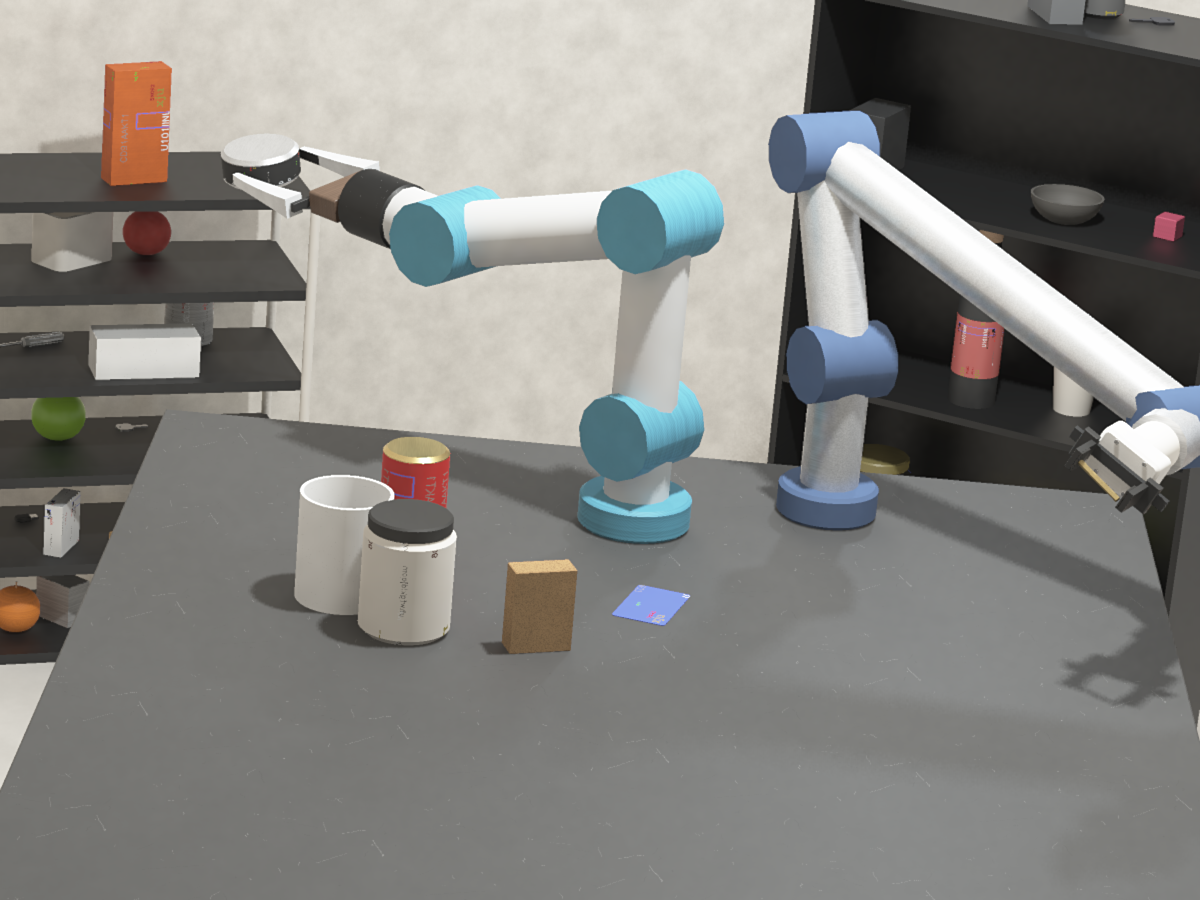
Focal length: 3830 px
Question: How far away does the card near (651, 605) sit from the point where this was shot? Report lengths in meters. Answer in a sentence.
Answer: I'd estimate 3.75 m.

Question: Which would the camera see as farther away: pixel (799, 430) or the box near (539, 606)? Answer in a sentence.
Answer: The farther one is pixel (799, 430).

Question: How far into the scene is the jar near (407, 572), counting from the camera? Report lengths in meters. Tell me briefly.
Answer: Depth: 3.58 m.

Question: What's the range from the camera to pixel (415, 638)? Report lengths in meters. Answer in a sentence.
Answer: It's about 3.60 m away.

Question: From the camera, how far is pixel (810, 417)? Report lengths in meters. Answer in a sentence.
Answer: The depth is 3.97 m.

